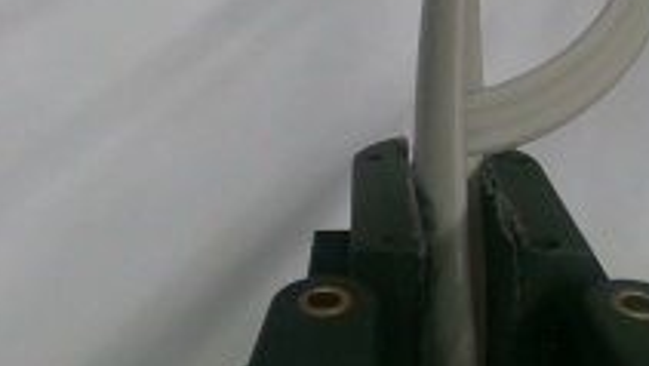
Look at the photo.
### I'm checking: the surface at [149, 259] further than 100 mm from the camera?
Yes

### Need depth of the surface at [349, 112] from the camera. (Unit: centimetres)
23.8 cm

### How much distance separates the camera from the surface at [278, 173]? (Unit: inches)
9.0 in

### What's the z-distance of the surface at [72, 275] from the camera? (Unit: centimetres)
21.7 cm

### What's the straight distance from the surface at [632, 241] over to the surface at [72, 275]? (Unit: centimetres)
18.1 cm

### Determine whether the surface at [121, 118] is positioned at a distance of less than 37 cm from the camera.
Yes

